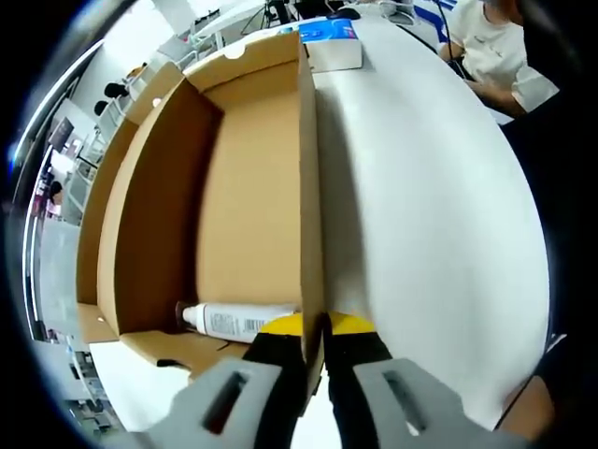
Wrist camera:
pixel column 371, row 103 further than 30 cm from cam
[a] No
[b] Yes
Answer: [a]
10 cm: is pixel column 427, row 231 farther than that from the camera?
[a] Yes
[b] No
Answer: [a]
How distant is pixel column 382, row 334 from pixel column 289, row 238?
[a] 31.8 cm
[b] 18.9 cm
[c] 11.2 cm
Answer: [c]
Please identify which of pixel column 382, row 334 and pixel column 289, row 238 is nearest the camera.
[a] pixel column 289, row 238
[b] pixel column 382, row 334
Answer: [b]
